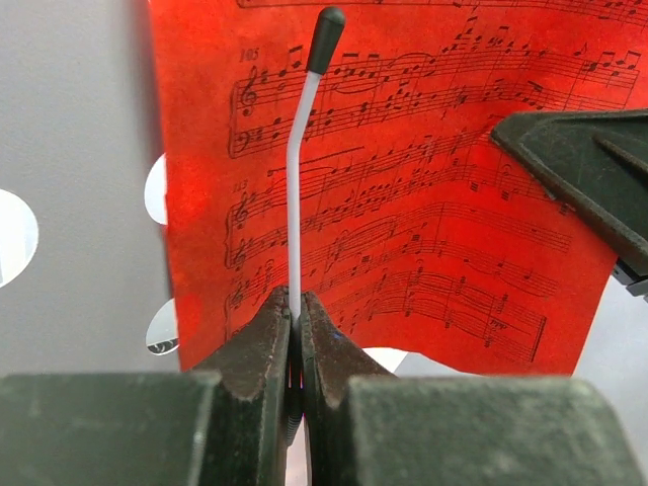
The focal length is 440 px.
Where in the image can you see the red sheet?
(407, 203)

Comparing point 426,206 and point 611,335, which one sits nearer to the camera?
point 426,206

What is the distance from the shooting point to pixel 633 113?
167 mm

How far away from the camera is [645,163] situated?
0.160 metres

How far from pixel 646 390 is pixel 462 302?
0.518m

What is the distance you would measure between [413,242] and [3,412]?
19.9 centimetres

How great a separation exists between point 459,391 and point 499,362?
206mm

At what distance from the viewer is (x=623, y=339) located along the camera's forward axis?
0.578 m

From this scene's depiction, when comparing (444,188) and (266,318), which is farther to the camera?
(444,188)

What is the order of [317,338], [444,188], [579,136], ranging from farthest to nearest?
1. [444,188]
2. [579,136]
3. [317,338]

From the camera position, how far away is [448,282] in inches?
8.69

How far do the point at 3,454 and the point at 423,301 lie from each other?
213 mm

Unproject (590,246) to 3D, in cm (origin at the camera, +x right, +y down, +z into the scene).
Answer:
(10.9, 0.1, 18.3)

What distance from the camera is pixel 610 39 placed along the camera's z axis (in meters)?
0.175

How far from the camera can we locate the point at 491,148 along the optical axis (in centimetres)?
19.7

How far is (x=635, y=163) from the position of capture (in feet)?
0.530

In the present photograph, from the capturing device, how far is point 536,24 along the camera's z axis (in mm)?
176

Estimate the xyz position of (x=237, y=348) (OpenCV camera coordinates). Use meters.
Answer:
(-0.018, 0.022, 0.091)
